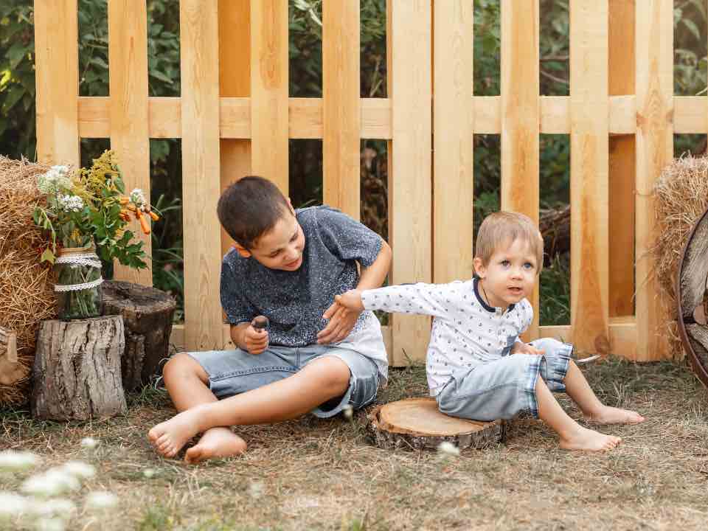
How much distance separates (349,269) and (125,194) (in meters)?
1.09

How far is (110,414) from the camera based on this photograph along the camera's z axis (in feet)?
10.7

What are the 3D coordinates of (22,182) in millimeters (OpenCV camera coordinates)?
(-1156, -290, 3297)

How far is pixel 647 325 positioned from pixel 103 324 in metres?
2.27

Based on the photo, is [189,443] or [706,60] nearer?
[189,443]

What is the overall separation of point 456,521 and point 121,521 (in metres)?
0.81

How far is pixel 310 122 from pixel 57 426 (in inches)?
63.0

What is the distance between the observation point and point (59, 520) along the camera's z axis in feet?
6.95

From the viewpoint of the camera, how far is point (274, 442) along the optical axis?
3.03m

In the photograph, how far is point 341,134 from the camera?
3900 mm

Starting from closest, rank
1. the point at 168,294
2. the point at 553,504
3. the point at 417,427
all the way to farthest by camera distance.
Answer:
the point at 553,504
the point at 417,427
the point at 168,294

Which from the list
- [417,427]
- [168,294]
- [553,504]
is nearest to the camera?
[553,504]

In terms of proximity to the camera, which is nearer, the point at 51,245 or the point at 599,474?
the point at 599,474

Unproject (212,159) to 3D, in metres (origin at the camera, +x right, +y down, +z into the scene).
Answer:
(-0.59, -0.44, 3.89)

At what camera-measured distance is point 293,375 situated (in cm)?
311

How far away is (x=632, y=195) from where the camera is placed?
4180mm

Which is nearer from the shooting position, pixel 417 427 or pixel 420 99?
pixel 417 427

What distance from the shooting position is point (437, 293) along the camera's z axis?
310cm

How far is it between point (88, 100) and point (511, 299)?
201cm

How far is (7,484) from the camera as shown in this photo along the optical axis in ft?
8.44

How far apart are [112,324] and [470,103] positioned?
1.72m

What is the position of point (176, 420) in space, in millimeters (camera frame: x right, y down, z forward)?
(-543, 474, 2873)

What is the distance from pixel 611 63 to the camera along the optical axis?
4.19 metres
